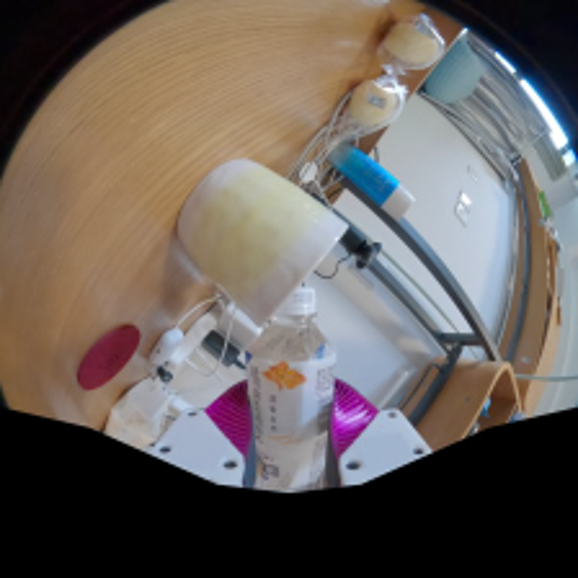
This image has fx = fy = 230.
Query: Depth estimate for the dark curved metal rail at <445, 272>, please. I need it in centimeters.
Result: around 33.2 centimeters
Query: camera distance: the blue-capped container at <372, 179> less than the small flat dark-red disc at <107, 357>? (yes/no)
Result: no
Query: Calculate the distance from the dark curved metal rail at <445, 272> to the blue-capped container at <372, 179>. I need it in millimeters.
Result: around 220 millimeters
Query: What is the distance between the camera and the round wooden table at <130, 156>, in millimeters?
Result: around 57 millimeters
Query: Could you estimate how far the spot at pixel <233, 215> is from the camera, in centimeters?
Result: around 11.1 centimeters
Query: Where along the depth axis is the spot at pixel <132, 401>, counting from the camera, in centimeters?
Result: around 22.4 centimeters
